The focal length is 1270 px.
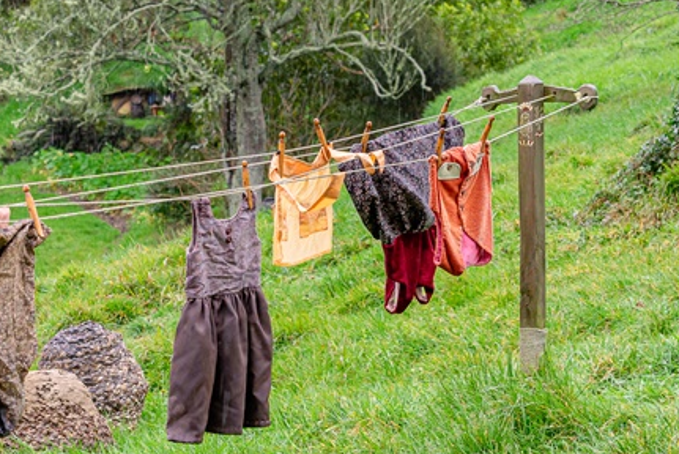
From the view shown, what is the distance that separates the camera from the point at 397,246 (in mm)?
5892

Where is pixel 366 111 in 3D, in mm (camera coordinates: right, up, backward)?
(398, 1790, -19804)

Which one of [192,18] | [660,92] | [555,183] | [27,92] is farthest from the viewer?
[192,18]

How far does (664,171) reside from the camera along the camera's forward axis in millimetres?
9258

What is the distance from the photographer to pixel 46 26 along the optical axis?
17.1 meters

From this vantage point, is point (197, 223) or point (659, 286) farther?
point (659, 286)

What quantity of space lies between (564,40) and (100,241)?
28.2 feet

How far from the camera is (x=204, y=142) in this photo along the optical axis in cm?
2068

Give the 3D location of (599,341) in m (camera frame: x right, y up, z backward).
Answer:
(1.30, -0.58, -6.65)

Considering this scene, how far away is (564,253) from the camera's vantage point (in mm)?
8844

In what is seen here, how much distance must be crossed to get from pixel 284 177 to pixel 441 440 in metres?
1.29

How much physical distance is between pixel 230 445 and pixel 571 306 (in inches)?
85.0

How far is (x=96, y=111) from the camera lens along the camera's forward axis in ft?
57.8

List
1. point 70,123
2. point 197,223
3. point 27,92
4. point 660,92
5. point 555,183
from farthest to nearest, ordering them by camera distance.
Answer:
point 70,123 → point 27,92 → point 660,92 → point 555,183 → point 197,223

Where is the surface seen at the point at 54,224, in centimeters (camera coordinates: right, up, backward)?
(-526, 4, -2303)

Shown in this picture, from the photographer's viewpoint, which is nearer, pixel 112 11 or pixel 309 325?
pixel 309 325

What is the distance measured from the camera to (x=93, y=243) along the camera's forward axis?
21.9m

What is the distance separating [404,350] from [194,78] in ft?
37.6

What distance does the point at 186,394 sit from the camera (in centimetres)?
508

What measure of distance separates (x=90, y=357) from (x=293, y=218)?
2633 mm

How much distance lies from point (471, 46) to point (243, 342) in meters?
15.6

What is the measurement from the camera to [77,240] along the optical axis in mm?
22071

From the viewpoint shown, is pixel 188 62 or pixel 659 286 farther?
pixel 188 62
